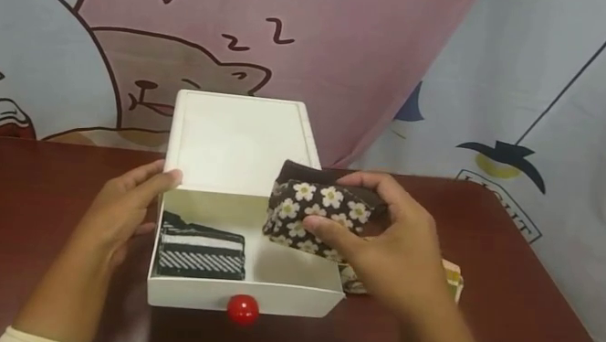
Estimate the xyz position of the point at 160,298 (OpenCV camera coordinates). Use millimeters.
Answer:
(-135, 134, 406)

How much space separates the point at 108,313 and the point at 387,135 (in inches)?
22.24

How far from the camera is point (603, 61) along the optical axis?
0.715 m

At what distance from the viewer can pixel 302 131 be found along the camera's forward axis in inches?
22.58

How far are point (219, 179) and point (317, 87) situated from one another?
0.299 metres

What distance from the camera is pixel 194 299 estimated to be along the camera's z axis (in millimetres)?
415

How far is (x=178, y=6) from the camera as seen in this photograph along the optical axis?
1.817 ft

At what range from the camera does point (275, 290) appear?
43.0 cm

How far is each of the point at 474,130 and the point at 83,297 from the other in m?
0.714

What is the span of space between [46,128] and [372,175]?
610 mm

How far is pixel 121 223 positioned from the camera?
1.292 feet

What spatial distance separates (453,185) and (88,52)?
0.740 meters

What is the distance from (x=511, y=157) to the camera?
0.880 meters

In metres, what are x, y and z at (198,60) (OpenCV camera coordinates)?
(-0.157, -0.186, 0.626)

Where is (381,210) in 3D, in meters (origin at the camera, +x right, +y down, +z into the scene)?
(0.064, 0.036, 0.388)

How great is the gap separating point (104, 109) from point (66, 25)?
175mm

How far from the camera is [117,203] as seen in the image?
398 millimetres

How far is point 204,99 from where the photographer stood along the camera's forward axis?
1.868 ft
